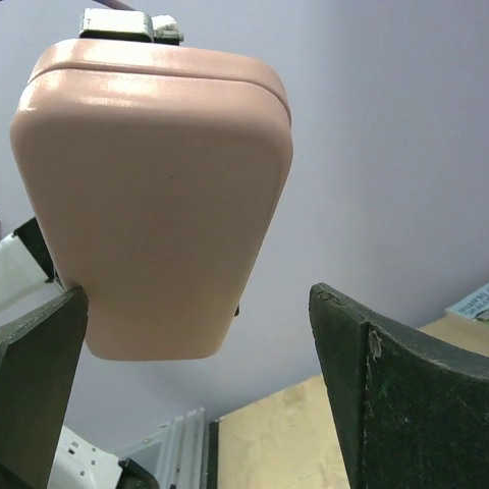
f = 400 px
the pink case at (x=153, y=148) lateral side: left
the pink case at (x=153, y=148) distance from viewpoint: 98 millimeters
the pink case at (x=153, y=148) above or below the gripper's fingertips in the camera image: above
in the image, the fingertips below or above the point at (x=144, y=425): above
